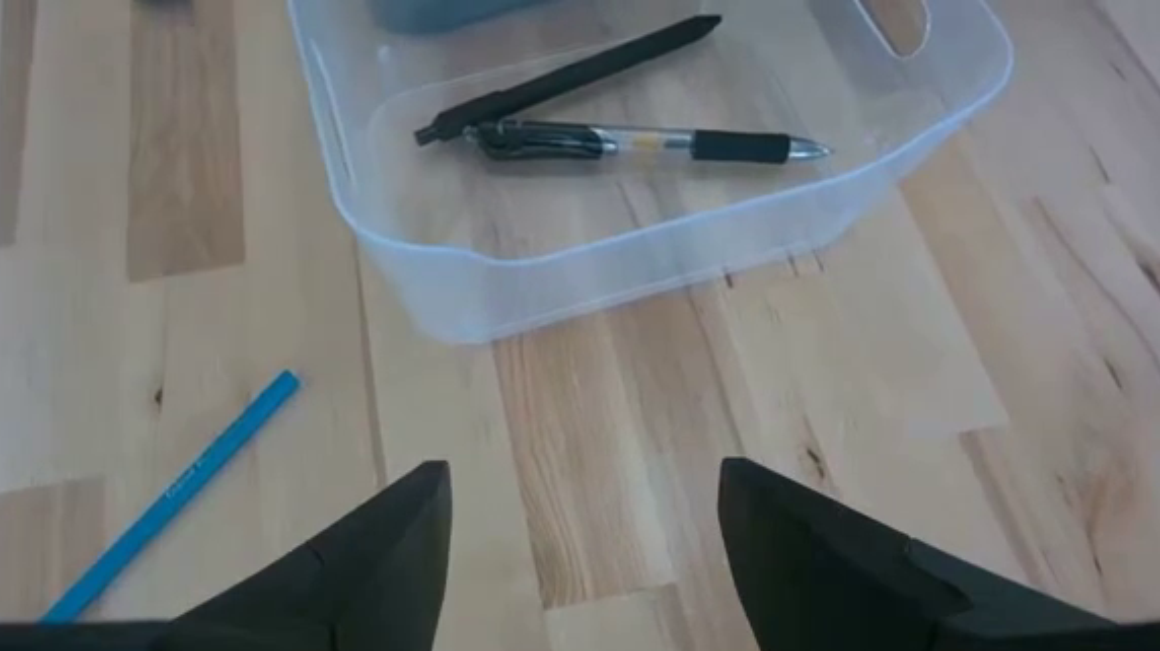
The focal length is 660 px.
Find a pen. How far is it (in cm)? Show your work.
Location: (512, 140)
Opposite edges: (469, 139), (824, 144)
Size in the image = √((824 − 469)² + (144 − 139)²) = 355 px
Real size ≈ 14.1 cm
Depth = focal length × real size ÷ size in the image = 660 × 14.1 ÷ 355 = 26.2 cm
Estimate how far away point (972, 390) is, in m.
0.235
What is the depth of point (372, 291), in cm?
24.8
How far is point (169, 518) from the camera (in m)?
0.216
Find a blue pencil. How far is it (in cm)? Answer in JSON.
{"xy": [110, 564], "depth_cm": 20.9}
